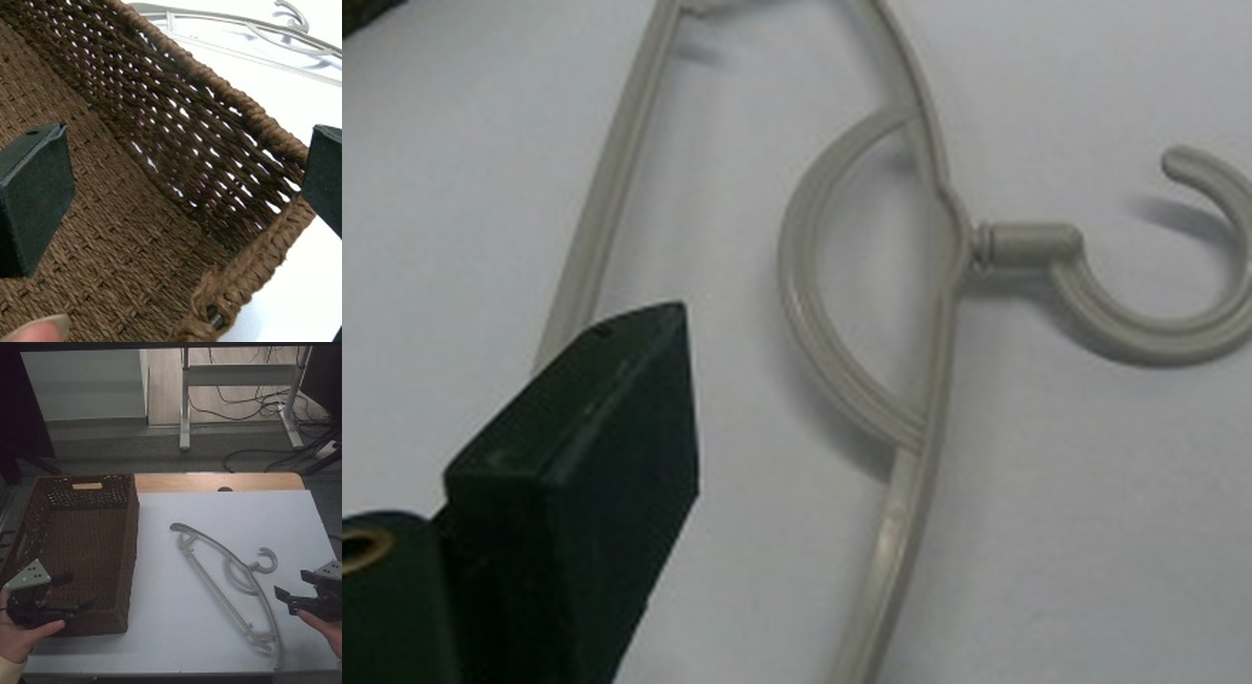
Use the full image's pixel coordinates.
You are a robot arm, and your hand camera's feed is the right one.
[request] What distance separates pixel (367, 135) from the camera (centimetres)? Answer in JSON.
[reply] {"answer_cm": 32}
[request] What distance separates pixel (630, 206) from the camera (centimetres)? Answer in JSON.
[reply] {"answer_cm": 28}
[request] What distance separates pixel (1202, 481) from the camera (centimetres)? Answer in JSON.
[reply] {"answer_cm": 19}
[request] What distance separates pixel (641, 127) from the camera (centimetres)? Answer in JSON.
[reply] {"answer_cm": 30}
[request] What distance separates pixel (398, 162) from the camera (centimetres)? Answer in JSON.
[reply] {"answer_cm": 31}
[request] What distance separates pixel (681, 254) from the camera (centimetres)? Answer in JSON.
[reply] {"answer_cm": 27}
